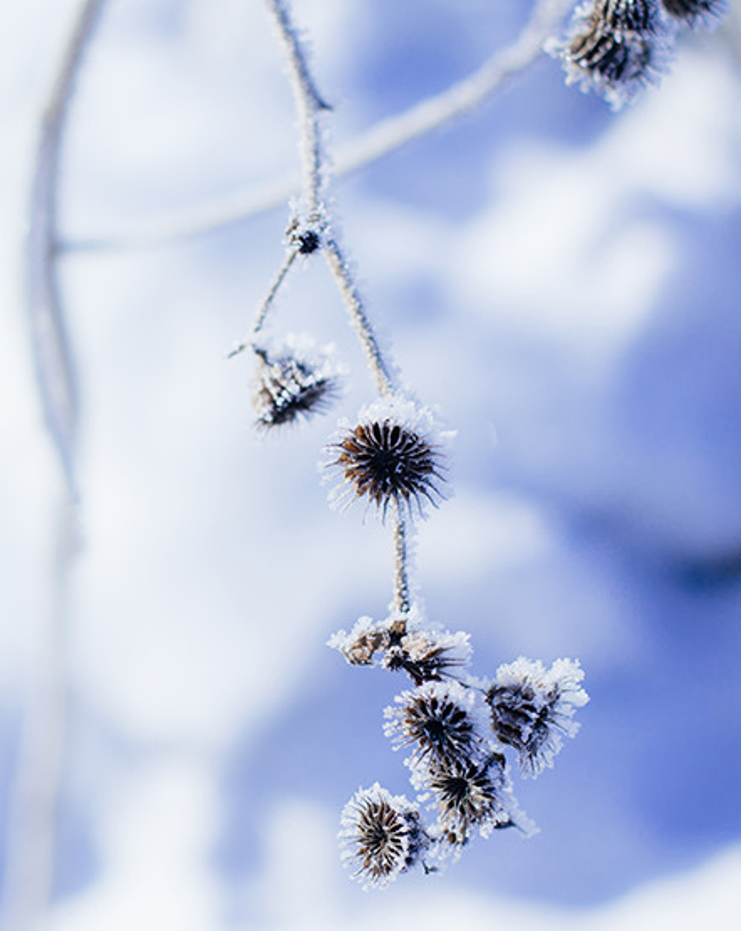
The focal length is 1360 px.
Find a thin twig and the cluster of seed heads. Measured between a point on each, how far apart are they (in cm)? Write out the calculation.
Thin twig: pixel (357, 316), depth ≈ 24.9 cm
Cluster of seed heads: pixel (453, 743), depth ≈ 25.0 cm
Gap in the image plane ≈ 8.0 cm
Depth gap = 25.0 - 24.9 = 0.1 cm
Straight-line distance = √(gap in the image plane² + depth gap²) = √(8.0² + 0.1²) = 8.0 cm
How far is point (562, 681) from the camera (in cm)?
26.3
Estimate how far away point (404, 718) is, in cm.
25.5
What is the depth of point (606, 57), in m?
0.30
